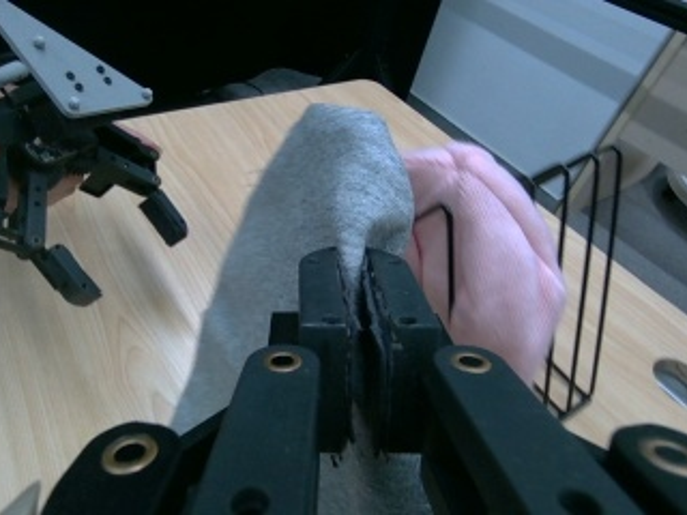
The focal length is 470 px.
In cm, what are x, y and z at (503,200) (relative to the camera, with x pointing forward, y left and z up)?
(22.9, -7.6, 2.7)

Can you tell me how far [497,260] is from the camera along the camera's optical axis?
22.6 centimetres

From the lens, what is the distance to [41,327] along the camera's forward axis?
331mm

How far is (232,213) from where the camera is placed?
45.8 centimetres

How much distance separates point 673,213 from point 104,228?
1915 mm

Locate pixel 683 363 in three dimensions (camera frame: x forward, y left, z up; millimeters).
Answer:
(433, -300, -94)

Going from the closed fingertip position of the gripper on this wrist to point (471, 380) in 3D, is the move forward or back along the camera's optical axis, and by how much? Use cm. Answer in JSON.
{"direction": "back", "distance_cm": 4.6}

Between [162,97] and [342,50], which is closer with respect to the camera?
[162,97]

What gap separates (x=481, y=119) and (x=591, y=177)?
0.413m

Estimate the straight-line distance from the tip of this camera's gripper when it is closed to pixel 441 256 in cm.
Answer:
13.2

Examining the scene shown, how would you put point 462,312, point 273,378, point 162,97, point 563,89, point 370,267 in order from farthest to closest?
1. point 162,97
2. point 563,89
3. point 462,312
4. point 370,267
5. point 273,378

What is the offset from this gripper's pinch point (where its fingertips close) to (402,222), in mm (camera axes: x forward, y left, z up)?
(19, -16, 16)

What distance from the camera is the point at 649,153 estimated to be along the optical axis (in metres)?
1.330

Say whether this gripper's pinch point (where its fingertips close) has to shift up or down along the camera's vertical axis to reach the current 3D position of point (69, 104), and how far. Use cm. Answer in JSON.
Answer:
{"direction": "up", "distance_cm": 8.9}

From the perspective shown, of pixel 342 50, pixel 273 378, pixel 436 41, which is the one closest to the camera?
pixel 273 378

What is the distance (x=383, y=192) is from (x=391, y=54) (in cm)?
161.3

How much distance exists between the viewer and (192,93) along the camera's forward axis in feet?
5.374

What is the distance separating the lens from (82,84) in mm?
250

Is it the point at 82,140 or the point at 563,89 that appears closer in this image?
the point at 82,140

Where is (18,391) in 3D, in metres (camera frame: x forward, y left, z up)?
(0.295, 0.217, -0.090)

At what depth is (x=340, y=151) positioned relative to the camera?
13.6 cm

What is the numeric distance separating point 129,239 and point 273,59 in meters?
1.547

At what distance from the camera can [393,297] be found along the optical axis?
87mm

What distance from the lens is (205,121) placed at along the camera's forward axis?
22.25 inches

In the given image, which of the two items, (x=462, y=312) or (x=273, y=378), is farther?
(x=462, y=312)

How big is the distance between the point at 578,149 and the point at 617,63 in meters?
0.250

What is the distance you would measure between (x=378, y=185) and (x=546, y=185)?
62.38 inches
